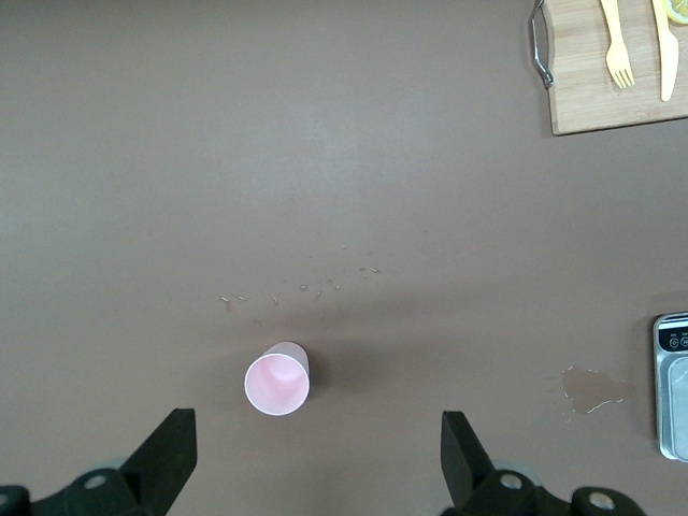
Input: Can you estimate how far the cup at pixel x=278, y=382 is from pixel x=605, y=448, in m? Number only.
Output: 0.468
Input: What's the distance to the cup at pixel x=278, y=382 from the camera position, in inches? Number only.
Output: 22.1
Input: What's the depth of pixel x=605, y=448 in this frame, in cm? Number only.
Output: 58.2
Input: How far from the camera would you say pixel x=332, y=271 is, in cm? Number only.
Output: 55.6
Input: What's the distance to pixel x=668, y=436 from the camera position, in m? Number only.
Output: 0.551
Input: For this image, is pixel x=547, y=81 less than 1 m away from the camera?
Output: yes
